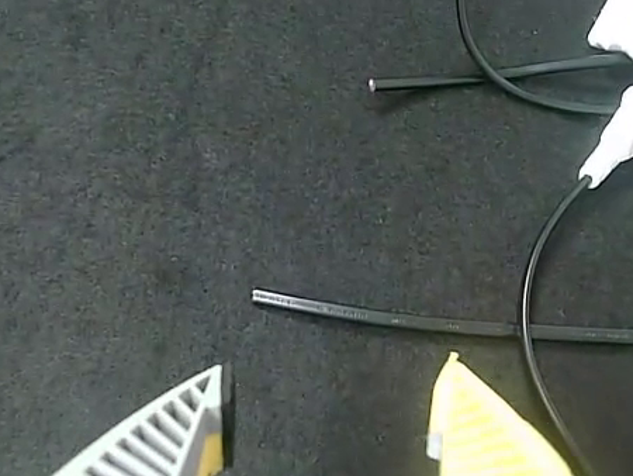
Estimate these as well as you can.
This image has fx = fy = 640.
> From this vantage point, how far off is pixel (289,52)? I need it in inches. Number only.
10.2
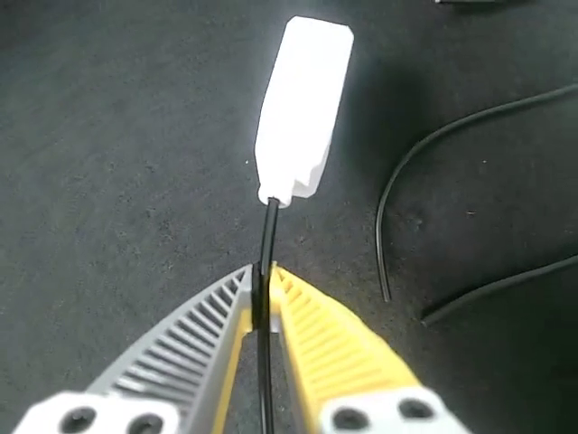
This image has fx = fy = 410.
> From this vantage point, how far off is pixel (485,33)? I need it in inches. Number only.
6.1
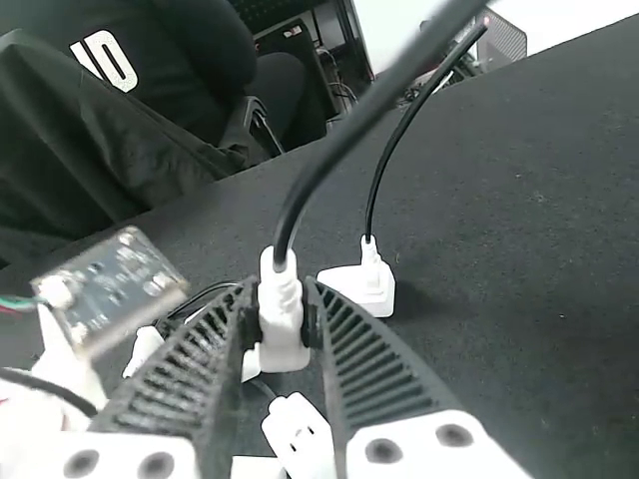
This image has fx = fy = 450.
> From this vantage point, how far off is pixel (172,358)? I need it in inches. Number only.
3.9
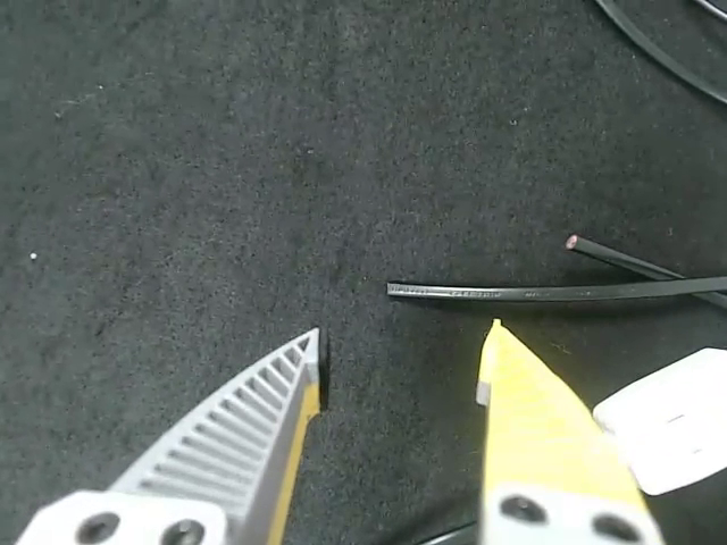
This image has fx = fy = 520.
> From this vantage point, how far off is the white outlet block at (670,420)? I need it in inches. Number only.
6.7
